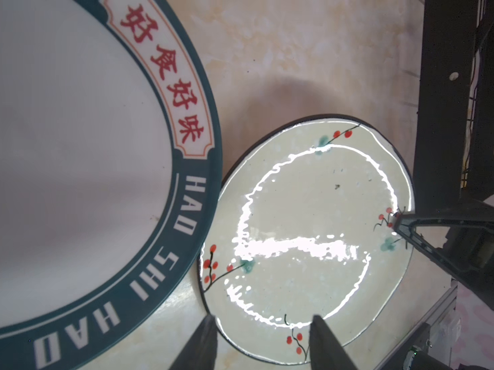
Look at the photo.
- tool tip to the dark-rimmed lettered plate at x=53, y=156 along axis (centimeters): 5.0
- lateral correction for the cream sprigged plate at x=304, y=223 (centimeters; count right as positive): 3.9
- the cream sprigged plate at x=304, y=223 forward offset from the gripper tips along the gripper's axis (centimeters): 10.5
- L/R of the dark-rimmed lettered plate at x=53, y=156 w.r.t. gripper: left
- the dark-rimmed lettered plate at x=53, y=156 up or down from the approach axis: up
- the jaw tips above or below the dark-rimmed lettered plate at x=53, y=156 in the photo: below
